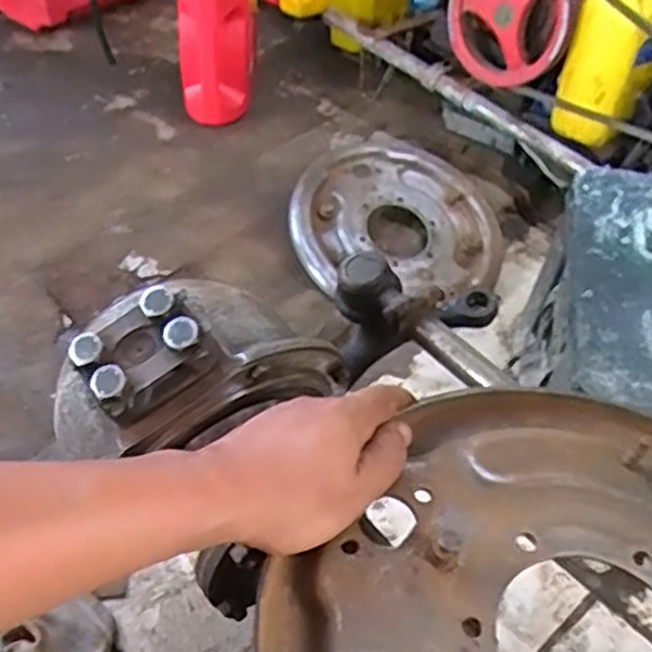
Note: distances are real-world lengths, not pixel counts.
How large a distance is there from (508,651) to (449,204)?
59.8 cm

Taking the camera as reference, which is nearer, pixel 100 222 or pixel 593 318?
pixel 593 318

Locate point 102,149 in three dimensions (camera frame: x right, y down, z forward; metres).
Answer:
(-0.339, -0.264, 1.119)

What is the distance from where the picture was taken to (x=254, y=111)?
48.54 inches

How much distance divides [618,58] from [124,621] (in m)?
0.876

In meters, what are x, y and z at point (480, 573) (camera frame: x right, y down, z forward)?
(0.074, 0.119, 0.343)

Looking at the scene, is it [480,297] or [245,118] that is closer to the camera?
[480,297]

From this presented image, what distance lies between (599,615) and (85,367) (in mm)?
590

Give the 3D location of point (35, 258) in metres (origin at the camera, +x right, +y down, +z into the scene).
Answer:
(-0.399, -0.092, 0.996)

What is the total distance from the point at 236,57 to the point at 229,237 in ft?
0.905

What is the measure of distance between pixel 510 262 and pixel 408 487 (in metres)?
0.735

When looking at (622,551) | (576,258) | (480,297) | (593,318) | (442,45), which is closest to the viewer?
(622,551)

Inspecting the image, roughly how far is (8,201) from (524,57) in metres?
0.731

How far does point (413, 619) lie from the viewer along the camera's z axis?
1.061 feet

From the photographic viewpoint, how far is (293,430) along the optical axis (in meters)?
0.349

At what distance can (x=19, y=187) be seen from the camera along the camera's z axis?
41.59 inches

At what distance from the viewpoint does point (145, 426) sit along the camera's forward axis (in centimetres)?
38.5

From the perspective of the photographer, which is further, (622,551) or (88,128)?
(88,128)

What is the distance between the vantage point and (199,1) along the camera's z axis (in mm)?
1012

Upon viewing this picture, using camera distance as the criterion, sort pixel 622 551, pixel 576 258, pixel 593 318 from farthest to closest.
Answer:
pixel 576 258 > pixel 593 318 > pixel 622 551

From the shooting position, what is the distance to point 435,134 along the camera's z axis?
130.2 centimetres

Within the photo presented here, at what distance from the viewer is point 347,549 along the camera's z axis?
34.7 cm

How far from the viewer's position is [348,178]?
1026 mm
